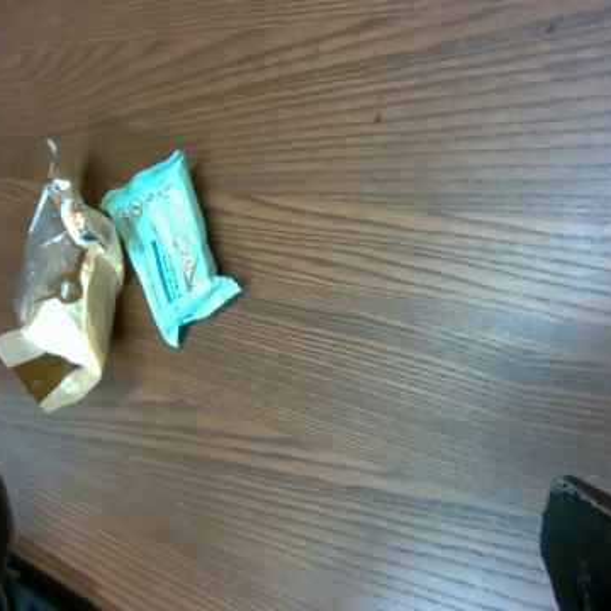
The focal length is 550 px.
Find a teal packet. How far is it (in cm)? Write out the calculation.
Position in the image: (151, 209)
Edge pixels: (138, 174), (206, 314)
Size in pixels = sqrt((206 - 138)^2 + (314 - 174)^2) = 156 px
Real size ≈ 12.0 cm
Depth = focal length * real size / size in pixels = 550 * 12.0 / 156 = 42.3 cm
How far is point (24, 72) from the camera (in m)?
0.535
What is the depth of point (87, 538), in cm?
49.3
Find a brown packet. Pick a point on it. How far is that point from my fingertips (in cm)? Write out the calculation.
Where the fingertips would meet: at (272, 505), depth ≈ 9.5 cm
Brown packet: at (53, 350), depth ≈ 41.7 cm
Ahead = object depth - fingertip depth = 41.7 - 9.5 = 32.2 cm
Right of the fingertips ≈ -16.7 cm
Down from the fingertips ≈ 0.1 cm
Distance = sqrt(ahead^2 + right^2 + down^2) = sqrt(32.2^2 + (-16.7)^2 + 0.1^2) = 36.3 cm
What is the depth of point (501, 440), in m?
0.315
